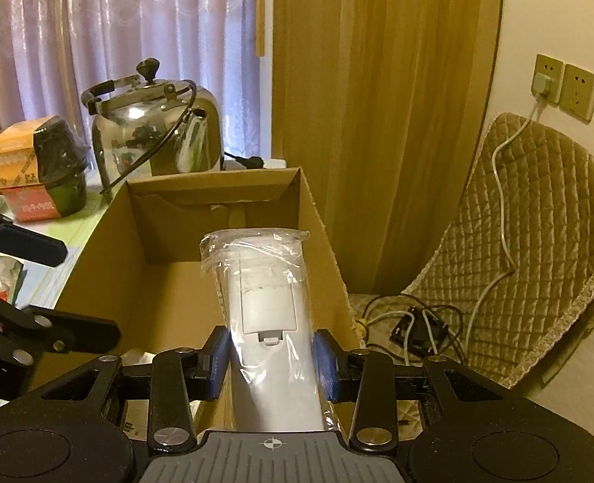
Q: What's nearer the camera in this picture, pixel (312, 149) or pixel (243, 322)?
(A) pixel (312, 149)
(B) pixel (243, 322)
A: B
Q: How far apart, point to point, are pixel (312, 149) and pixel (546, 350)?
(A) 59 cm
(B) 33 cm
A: A
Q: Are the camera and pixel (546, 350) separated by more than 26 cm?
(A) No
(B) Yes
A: B
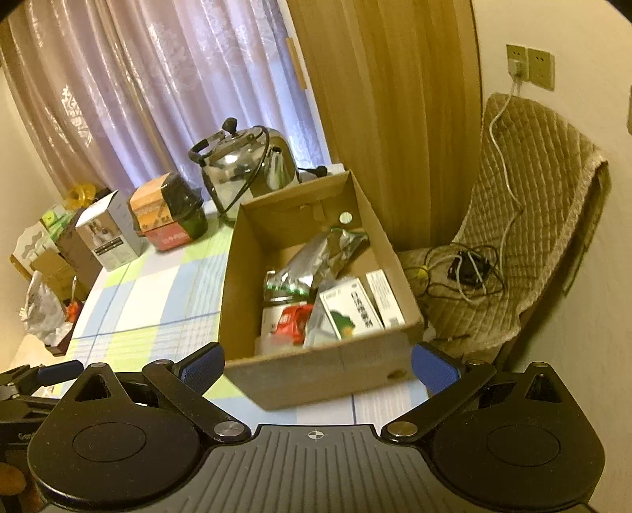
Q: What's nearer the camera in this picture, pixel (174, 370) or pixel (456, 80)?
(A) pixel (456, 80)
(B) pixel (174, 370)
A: B
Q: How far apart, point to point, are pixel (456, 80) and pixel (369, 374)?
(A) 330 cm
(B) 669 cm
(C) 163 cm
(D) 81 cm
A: D
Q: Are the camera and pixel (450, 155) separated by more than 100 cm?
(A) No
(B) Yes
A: A
